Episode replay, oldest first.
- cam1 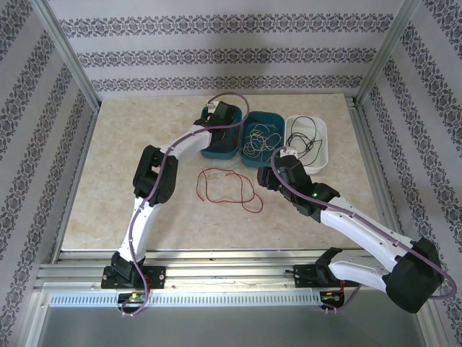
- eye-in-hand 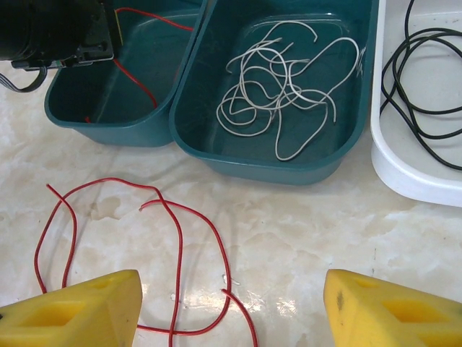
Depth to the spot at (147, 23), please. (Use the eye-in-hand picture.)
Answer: approx. 0.420 m
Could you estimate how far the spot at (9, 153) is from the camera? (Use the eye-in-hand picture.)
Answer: approx. 0.389 m
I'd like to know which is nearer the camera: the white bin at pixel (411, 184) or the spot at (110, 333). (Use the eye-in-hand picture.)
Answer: the spot at (110, 333)
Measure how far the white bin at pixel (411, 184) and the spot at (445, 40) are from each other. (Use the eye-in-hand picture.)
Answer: approx. 0.179 m
